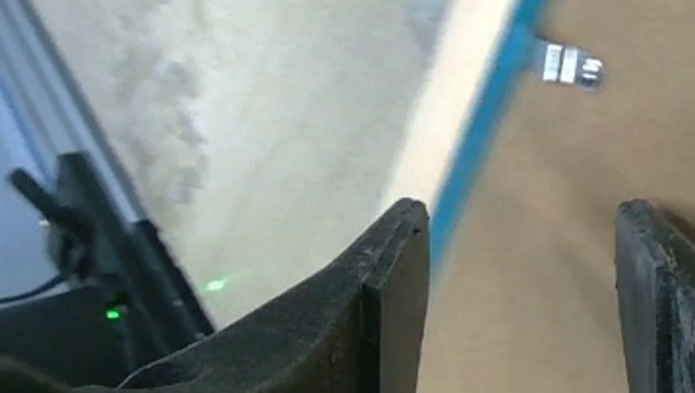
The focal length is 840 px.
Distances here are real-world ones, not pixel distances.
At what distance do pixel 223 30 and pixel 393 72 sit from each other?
0.319 ft

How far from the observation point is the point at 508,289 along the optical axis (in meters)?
0.18

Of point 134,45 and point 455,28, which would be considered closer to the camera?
point 455,28

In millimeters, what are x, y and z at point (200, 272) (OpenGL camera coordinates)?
(-55, -29, -355)

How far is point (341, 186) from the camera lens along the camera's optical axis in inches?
9.92

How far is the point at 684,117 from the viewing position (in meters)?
0.14

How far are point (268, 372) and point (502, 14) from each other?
0.351ft

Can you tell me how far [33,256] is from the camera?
54.8 centimetres

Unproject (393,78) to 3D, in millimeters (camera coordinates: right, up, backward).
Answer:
(12, 31, -220)

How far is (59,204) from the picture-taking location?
439mm

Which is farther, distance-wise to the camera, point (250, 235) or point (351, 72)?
point (250, 235)

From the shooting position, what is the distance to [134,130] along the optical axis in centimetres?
38.7

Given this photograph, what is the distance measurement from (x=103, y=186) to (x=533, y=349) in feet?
0.93

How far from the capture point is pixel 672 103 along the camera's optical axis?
0.14m

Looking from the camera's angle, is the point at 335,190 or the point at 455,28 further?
the point at 335,190

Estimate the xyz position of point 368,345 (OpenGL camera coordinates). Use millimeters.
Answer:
(3, -16, -96)

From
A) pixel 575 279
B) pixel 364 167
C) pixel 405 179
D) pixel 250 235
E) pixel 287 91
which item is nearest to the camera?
pixel 575 279

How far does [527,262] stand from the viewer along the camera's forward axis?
17.7 cm

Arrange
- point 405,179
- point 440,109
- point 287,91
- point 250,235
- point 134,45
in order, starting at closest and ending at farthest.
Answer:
point 440,109
point 405,179
point 287,91
point 250,235
point 134,45

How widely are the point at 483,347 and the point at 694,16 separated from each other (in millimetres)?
96

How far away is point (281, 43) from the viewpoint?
0.27m

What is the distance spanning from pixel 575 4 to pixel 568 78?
0.01 meters
